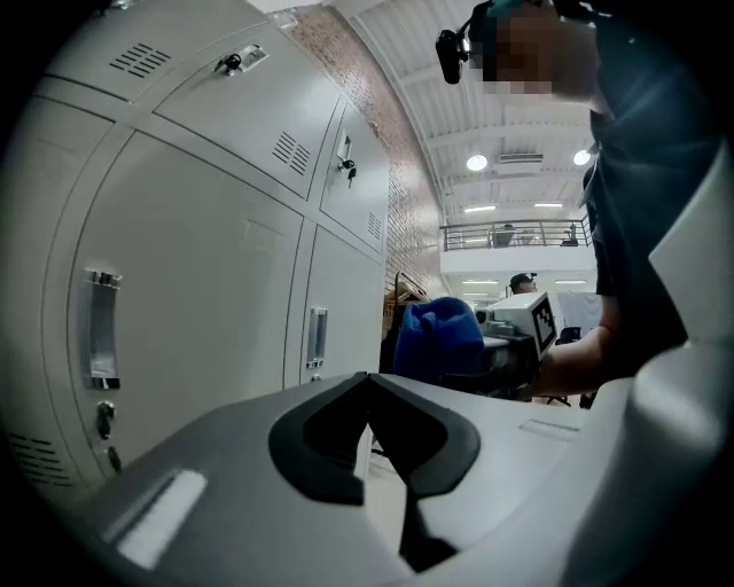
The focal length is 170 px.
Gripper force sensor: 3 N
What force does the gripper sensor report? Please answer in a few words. 3 N
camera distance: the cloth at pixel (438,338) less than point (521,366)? yep
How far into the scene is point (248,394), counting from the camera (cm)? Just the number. 17.6
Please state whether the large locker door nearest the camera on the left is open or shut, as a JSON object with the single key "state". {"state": "shut"}
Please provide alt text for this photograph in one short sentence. A gripper's view of grey metal lockers beside a person in a dark shirt and a bundle of blue fabric.
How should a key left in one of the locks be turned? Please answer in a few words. Gently, without forcing it.
